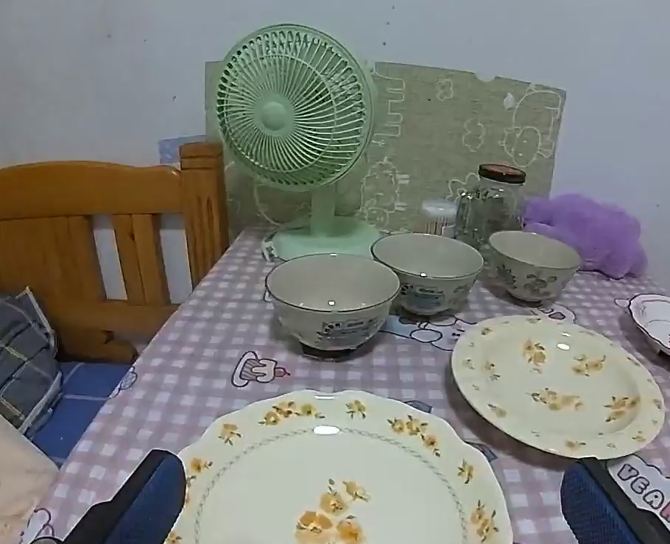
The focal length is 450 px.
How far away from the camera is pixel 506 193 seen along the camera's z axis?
2.020 feet

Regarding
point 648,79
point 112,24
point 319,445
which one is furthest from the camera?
point 112,24

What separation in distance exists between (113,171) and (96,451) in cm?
59.6

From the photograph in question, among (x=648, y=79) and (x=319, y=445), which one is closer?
(x=319, y=445)

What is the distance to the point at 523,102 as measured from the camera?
65.4cm

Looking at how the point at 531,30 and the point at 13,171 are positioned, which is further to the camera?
the point at 13,171

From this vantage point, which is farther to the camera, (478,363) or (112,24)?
(112,24)

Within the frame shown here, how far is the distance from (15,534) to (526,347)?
2.114 feet

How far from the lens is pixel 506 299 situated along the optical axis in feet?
1.81

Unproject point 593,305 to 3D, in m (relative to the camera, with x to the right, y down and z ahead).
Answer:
(0.349, 0.038, 0.543)

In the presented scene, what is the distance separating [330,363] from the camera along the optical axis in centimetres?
42.3

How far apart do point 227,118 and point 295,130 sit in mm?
100

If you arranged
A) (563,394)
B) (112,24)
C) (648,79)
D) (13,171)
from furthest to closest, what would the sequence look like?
1. (13,171)
2. (112,24)
3. (648,79)
4. (563,394)

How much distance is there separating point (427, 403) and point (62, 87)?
0.86 meters

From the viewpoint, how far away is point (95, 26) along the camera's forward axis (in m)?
0.67

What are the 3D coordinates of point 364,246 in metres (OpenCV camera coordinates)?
(0.042, -0.035, 0.640)

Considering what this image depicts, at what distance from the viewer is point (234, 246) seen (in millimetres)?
685

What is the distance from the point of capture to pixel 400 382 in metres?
0.40

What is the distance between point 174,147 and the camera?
75.4 centimetres

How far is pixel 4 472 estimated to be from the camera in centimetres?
45.8

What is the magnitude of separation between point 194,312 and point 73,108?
1.840 ft

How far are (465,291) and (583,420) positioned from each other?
0.606 ft

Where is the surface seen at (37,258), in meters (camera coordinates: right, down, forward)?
(-0.664, -0.049, 0.855)
